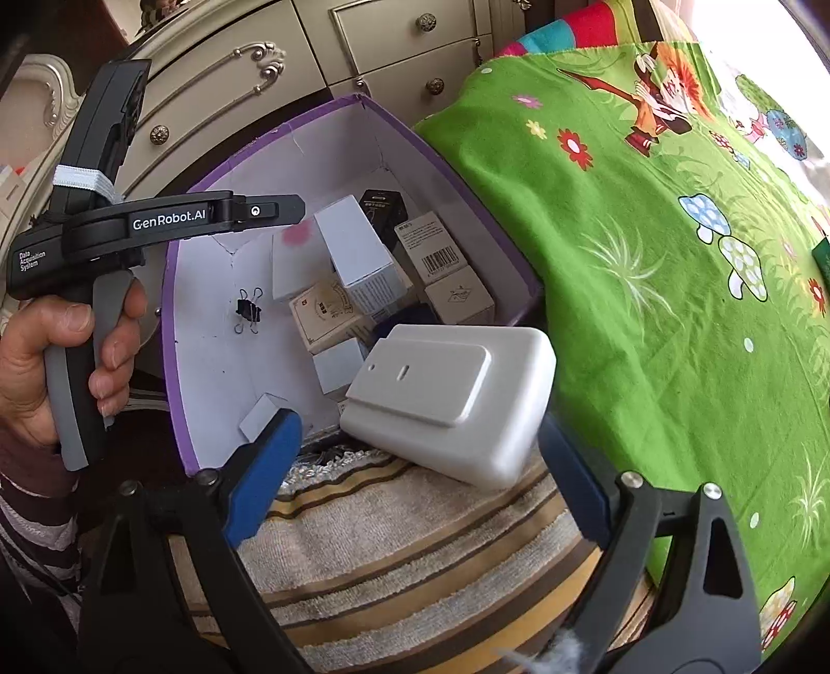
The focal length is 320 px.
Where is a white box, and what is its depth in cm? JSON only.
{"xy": [364, 265], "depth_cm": 20.3}
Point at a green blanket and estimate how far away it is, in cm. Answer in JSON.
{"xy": [667, 242], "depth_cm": 15.4}
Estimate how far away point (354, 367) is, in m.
0.229
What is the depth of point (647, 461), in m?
0.101
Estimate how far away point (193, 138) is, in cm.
29.3
